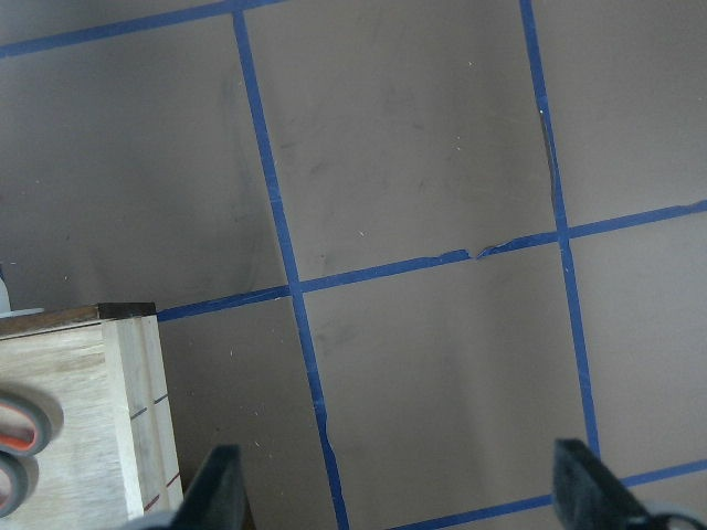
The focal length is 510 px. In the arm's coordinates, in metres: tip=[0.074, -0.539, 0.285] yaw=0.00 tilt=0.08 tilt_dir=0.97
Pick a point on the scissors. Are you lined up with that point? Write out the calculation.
Scissors: pixel (23, 442)
Spot straight below the gripper: (358, 320)
Error right in the image: about -0.220 m
Error up in the image: about -0.055 m
Image right, in the arm's axes = (cos(yaw), sin(yaw)) = (cos(0.00), sin(0.00)) = (1.000, 0.000)
Image up, in the arm's axes = (-sin(yaw), cos(yaw)) = (0.000, 1.000)
Move = error right * image right + error up * image up = -0.220 * (1.000, 0.000) + (-0.055) * (0.000, 1.000) = (-0.220, -0.055) m
New position = tip + move = (0.074, -0.539) + (-0.220, -0.055) = (-0.146, -0.594) m
Distance to move = sqrt((-0.220)^2 + (-0.055)^2) = 0.227 m
Lined up (within 0.02 m)? 0.227 >= 0.02, so no
